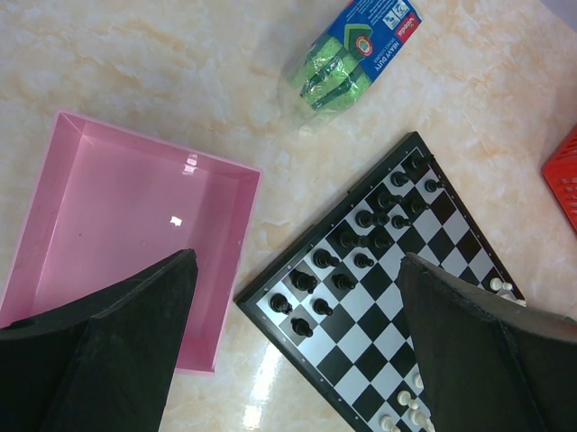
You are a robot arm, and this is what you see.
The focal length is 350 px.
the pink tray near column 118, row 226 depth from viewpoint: 30.7 cm
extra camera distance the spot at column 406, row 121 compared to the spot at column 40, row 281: 13.8 cm
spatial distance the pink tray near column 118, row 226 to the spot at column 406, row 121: 33.5 cm
